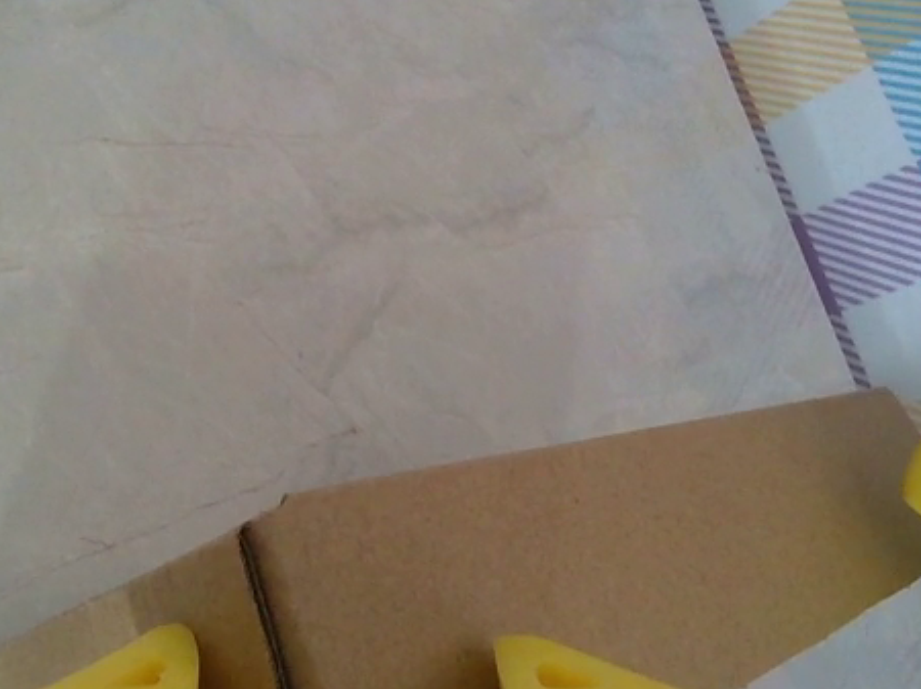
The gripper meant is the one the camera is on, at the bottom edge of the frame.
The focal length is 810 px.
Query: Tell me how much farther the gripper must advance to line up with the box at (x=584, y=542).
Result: 2.1 centimeters.
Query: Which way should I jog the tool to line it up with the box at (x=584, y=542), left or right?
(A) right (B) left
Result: A
